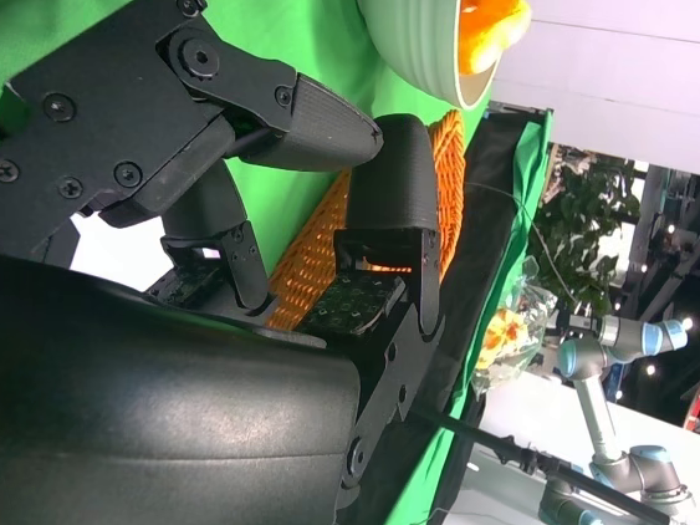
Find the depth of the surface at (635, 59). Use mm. About 2167 millimetres.
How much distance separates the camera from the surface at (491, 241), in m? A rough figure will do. About 1.08 metres.
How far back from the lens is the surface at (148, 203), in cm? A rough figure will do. About 8 centimetres.
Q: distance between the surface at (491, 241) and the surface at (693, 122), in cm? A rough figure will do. About 192 centimetres.
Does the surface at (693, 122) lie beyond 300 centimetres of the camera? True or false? False.
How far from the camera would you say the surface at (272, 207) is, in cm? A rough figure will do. About 37 centimetres.
